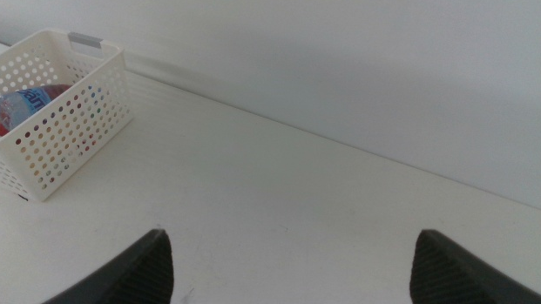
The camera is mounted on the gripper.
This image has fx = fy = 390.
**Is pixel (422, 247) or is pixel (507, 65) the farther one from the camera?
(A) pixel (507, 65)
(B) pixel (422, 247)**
A

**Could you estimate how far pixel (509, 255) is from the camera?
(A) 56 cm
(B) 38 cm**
A

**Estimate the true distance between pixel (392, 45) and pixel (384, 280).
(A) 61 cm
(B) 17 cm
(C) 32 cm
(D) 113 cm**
C

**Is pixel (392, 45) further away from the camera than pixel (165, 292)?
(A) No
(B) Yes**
B

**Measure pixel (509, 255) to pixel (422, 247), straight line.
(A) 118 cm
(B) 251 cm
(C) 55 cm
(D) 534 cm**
C

